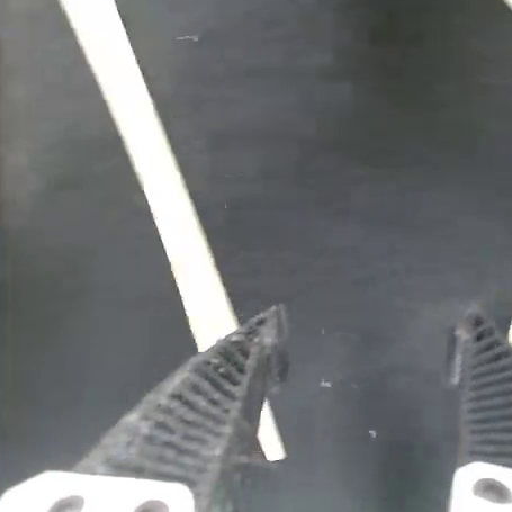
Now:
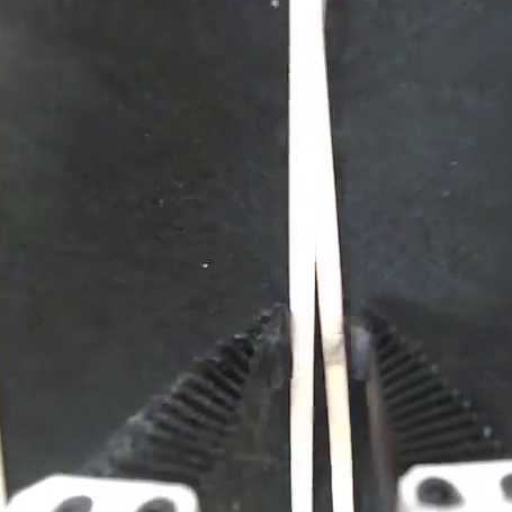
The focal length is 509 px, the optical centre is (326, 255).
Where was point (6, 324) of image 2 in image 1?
[13, 301]
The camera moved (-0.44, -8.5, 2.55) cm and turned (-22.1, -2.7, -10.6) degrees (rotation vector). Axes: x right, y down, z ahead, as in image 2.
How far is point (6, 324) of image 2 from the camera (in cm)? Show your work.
In image 1: (13, 301)
Lens distortion: small
Without the rotation = (13, 301) rotated by (22.1, 2.7, 10.6) degrees = (42, 43)
Disparity in y = 43 - 324 = -281 px
Pixels from centre = 43 - 255 = -212 px
Depth = (focal length · move down - pixels from centre · move ahead) / disparity = (509 · (-8.5) - (-212) · 2.55) / (-281) = (-4326.5 - (-540.6)) / (-281) = -3785.9 / (-281) = 13.5 cm
